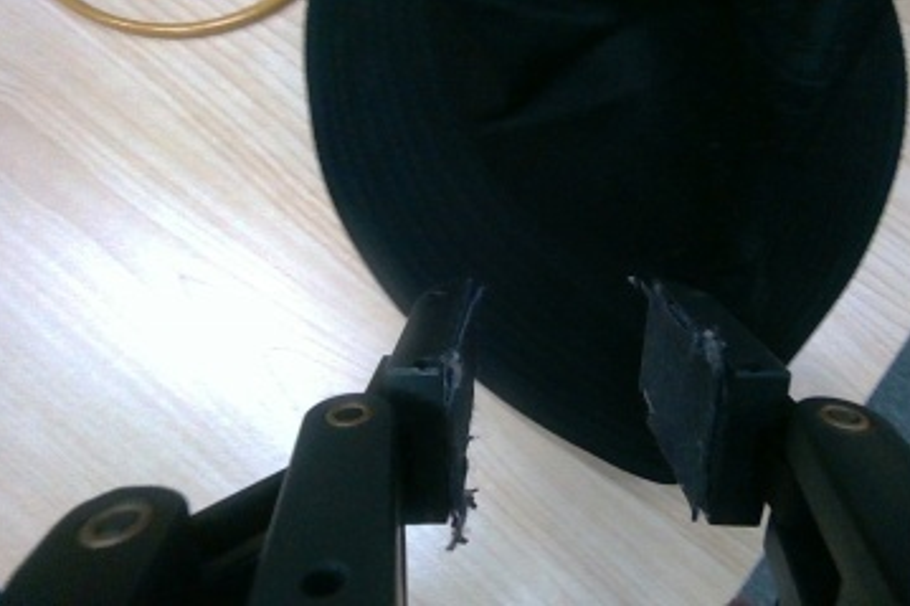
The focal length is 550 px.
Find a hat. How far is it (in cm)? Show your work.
Position in the image: (576, 143)
Edge pixels: (353, 239), (868, 239)
Span in pixels = 868 - 353 = 515 px
Physical span ≈ 20.7 cm
Depth = focal length · physical span / span in pixels = 550 · 20.7 / 515 = 22.1 cm
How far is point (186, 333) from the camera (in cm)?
21.7
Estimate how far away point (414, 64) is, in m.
0.220
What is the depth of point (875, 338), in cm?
21.9
